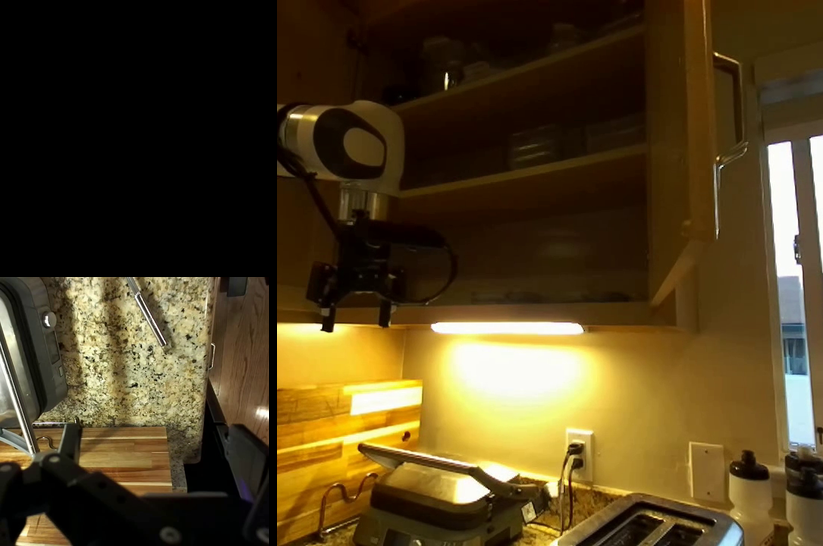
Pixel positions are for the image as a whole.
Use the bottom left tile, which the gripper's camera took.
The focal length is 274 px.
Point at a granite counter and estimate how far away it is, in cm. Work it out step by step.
Location: (124, 359)
Endpoints: (66, 379), (205, 382)
Apparent span = √((205 − 66)² + (382 − 379)²) = 139 px
Real span ≈ 32.7 cm
Depth = focal length × real span ÷ apparent span = 274 × 32.7 ÷ 139 = 64.5 cm
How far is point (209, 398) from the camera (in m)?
1.139
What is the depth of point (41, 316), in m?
0.533
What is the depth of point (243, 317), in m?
1.478
